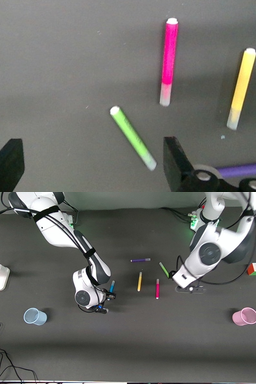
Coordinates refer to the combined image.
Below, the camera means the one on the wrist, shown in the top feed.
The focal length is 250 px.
Centering the tool tip on the green pen at [133, 138] calls for a sideways translation of 4.7 cm to the right.
